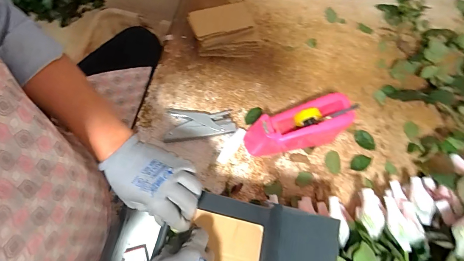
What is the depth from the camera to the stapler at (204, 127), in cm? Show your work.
Edge pixels: (168, 130), (236, 129)
Physical size parallel to the image plane ≈ 14.9 cm
Size in the image = √((236 - 168)² + (130 - 129)²) = 68 px
Focal length ≈ 290 px
Distance = focal length × physical size / size in the image = 290 × 14.9 / 68 = 63.5 cm
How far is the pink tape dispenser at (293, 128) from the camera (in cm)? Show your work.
Edge pixels: (243, 142), (357, 106)
Physical size parallel to the image plane ≈ 24.6 cm
Size in the image = √((357 - 243)² + (142 - 106)²) = 120 px
Distance = focal length × physical size / size in the image = 290 × 24.6 / 120 = 59.5 cm
